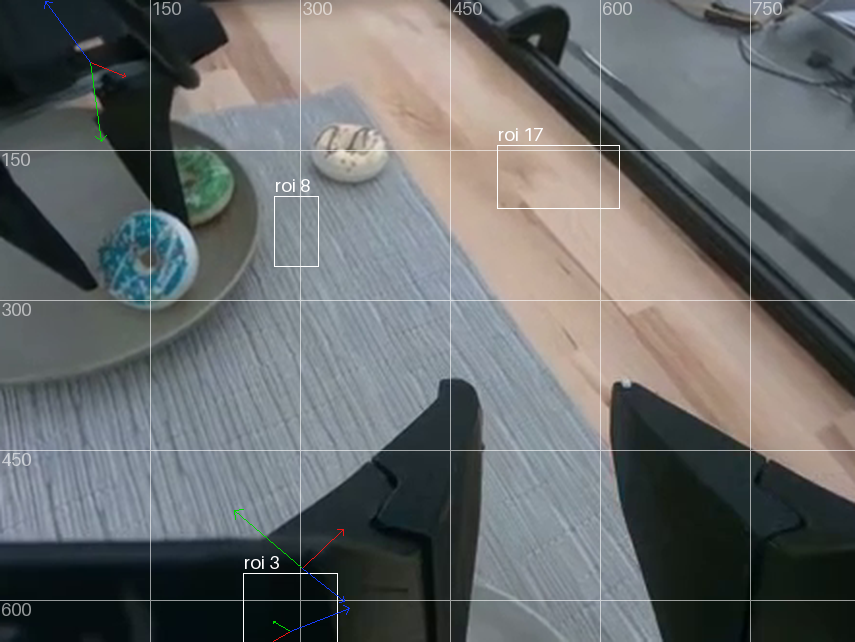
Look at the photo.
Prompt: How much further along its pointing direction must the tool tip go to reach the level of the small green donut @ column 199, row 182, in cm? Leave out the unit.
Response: 26.2

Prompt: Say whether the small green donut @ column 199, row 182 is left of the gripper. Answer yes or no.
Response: Yes

